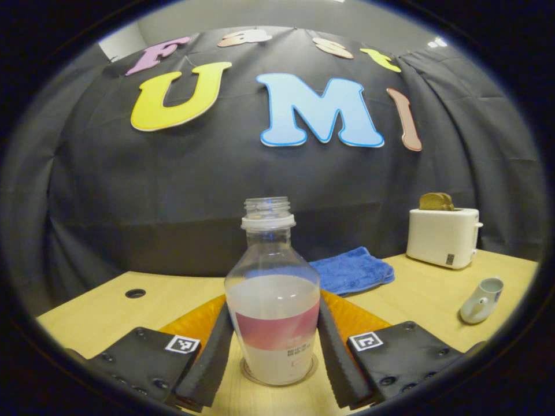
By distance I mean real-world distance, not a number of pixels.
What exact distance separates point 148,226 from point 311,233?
1.445 feet

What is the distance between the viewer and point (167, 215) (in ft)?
1.37

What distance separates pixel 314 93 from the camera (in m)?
0.46

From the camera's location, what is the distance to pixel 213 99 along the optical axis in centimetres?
43.0

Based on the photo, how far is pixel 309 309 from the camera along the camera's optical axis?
91mm

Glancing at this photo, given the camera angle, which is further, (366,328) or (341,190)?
(341,190)

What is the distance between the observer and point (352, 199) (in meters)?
0.48

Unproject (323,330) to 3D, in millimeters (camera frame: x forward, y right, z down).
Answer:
(85, 29, 83)

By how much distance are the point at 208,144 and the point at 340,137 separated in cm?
35.9

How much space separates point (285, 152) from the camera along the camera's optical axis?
1.488 ft

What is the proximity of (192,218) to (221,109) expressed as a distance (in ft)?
1.15

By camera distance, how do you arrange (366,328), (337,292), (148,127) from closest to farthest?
(366,328) → (337,292) → (148,127)

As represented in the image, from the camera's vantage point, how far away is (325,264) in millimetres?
434

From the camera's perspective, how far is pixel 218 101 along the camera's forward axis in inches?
17.05

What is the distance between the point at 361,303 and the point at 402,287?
115mm

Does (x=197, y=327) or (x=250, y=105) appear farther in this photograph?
(x=250, y=105)

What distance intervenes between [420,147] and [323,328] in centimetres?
76.7

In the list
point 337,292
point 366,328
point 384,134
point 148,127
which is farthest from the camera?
point 384,134

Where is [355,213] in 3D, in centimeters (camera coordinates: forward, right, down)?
(48.1, 21.6, 1.6)

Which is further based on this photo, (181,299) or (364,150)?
(364,150)

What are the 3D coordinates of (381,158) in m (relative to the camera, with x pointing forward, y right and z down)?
(0.490, 0.326, -0.177)

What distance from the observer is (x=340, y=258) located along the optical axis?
461 millimetres

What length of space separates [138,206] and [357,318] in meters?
0.54
